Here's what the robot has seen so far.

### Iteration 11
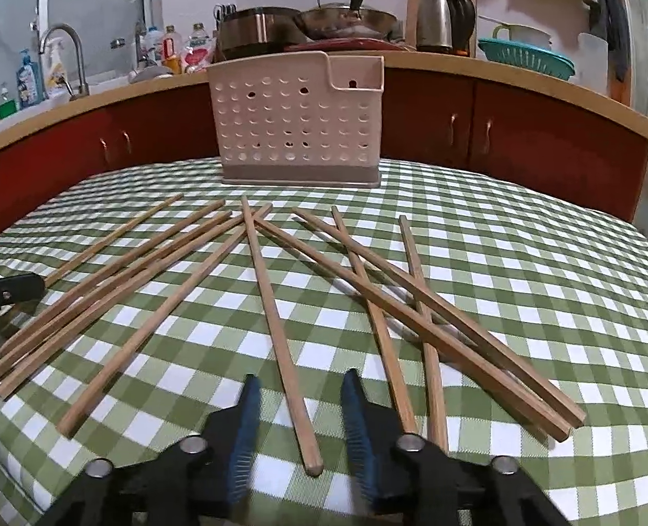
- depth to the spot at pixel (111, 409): 108 millimetres.
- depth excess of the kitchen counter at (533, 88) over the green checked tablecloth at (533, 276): 221 millimetres.
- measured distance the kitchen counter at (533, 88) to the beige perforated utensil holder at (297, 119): 447 millimetres.

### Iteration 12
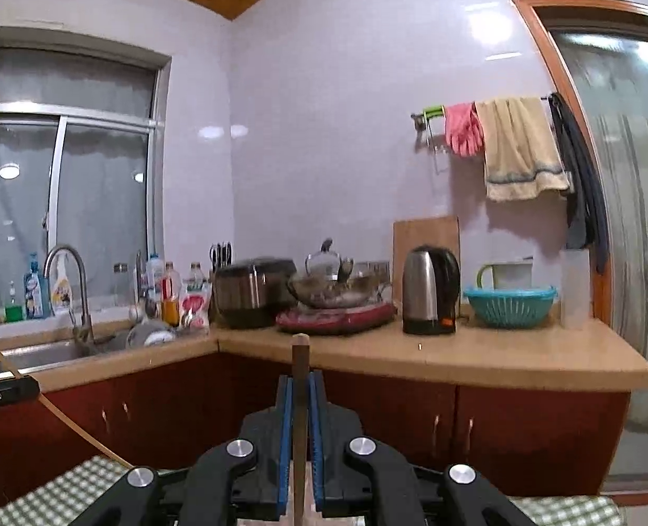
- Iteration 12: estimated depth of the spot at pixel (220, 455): 64 millimetres.
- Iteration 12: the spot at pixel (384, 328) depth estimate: 931 millimetres.

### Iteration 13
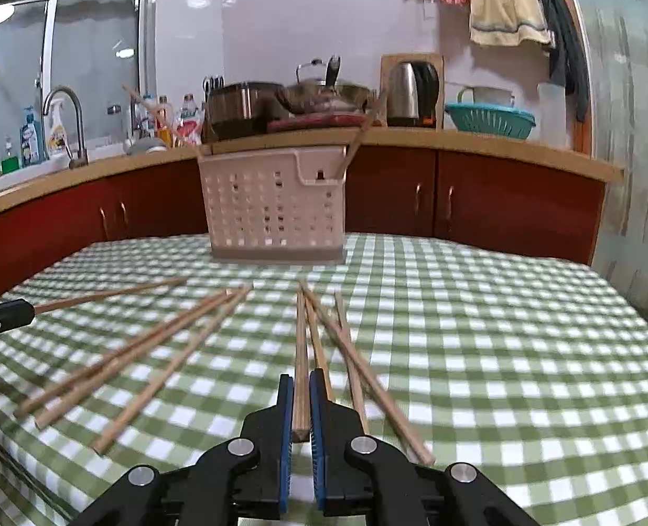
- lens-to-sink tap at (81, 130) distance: 912 millimetres.
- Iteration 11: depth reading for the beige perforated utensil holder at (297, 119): 301 millimetres.
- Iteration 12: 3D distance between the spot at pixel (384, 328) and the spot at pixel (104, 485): 832 millimetres.
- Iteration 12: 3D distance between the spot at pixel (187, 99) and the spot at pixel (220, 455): 1928 millimetres.
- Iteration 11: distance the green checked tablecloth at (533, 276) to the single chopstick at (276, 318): 179 millimetres.
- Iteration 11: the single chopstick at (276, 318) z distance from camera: 152 millimetres.
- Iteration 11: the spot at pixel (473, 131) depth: 546 millimetres.
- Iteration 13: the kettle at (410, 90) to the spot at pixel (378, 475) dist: 927 millimetres.
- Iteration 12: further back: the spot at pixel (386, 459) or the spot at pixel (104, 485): The spot at pixel (104, 485).
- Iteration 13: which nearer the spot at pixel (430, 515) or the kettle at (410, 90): The spot at pixel (430, 515).
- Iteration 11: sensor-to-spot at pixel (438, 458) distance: 67 millimetres.
